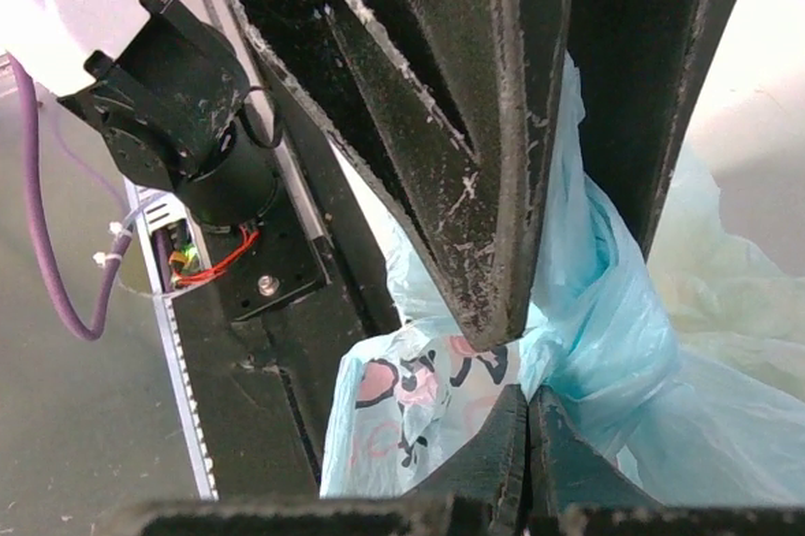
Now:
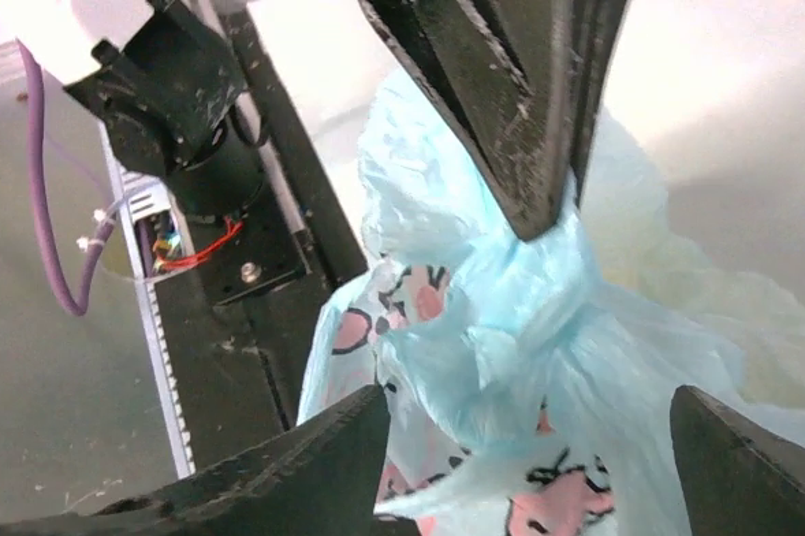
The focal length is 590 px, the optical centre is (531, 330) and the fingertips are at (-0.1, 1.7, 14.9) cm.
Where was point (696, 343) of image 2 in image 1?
[791, 430]
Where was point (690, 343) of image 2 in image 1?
[785, 430]
